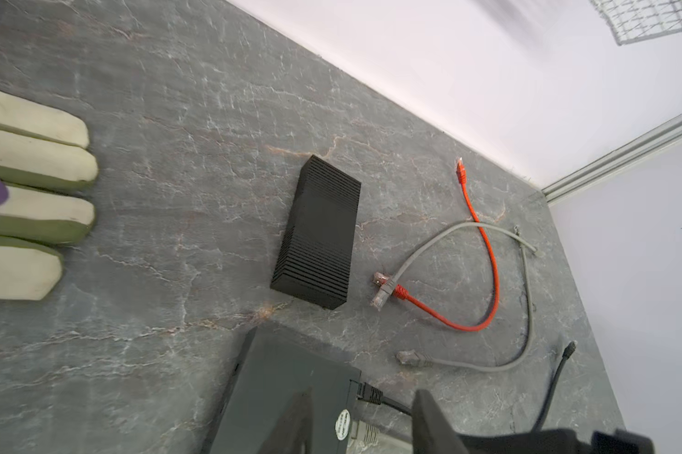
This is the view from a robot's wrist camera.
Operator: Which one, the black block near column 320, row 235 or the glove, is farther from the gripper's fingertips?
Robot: the glove
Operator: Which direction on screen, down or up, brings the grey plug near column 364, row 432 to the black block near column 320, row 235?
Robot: up
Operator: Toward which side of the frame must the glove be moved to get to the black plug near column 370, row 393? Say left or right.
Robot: right
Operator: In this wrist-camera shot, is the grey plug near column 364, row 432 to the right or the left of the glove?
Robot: right
